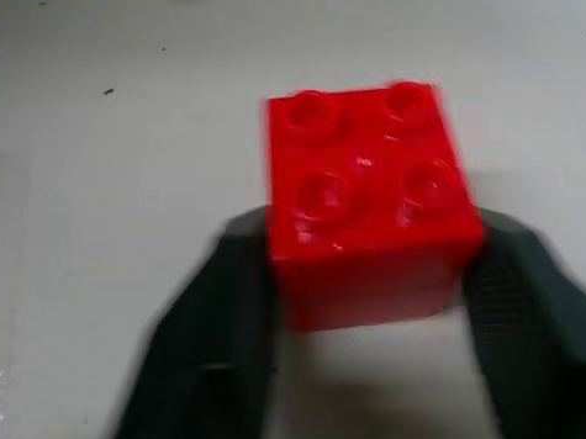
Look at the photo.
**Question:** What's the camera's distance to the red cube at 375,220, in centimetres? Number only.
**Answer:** 7.5

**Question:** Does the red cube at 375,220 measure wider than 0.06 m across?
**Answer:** No

